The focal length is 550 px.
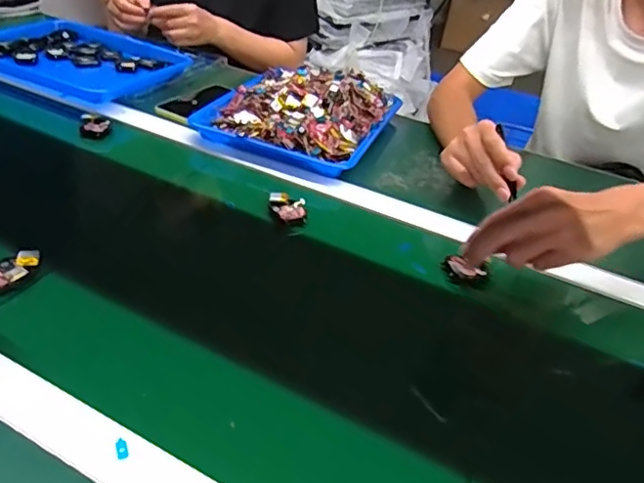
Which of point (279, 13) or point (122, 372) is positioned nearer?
point (122, 372)

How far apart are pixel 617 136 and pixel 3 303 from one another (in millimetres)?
826

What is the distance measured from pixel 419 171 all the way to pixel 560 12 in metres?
0.331

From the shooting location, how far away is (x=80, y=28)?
0.970 metres

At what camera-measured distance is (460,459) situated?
0.948m

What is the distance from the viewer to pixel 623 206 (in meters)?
0.542

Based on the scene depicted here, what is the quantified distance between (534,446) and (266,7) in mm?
931

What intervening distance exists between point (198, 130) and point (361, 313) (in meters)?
0.378

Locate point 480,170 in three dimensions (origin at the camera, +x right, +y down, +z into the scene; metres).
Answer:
(0.183, -0.082, 0.655)

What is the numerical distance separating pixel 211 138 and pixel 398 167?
0.264 m

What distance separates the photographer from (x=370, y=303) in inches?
34.67

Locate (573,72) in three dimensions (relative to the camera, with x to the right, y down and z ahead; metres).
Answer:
(0.373, -0.252, 0.853)

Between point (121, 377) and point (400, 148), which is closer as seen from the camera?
point (121, 377)

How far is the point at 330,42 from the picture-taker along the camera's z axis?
1.454 metres

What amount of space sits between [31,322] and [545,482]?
835 mm

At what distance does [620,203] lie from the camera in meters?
0.545

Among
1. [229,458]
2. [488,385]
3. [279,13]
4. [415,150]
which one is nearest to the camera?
[229,458]

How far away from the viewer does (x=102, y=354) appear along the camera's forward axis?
1.430 ft

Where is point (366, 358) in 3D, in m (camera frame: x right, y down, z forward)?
(0.068, 0.180, 0.854)

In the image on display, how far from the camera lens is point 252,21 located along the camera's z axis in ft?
3.586

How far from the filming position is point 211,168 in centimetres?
73.0

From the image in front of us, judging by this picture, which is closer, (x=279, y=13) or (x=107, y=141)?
(x=107, y=141)

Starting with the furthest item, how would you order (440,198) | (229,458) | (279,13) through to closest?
(279,13) > (440,198) > (229,458)
